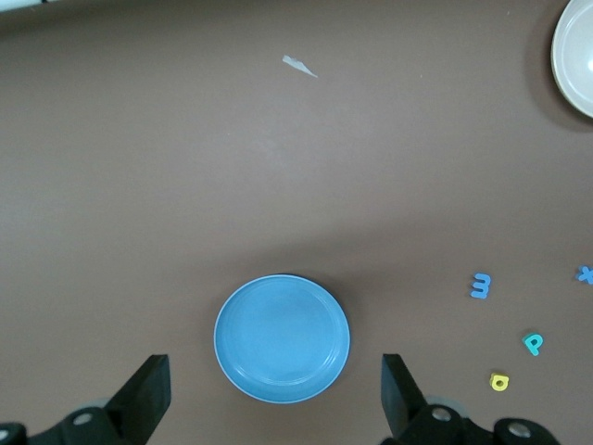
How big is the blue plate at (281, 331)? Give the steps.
Actual span ≈ 19.7 cm
Edge pixels: (214, 338), (348, 338)
Span in the image = 348 - 214 = 134 px
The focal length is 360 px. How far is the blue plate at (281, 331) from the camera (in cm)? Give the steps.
Distance = focal length * actual span / span in the image = 360 * 19.7 / 134 = 52.9 cm
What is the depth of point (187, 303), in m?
0.542
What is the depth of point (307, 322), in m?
0.536
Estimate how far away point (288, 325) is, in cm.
53.8
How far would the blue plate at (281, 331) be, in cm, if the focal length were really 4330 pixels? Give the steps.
Distance = focal length * actual span / span in the image = 4330 * 19.7 / 134 = 636.6 cm
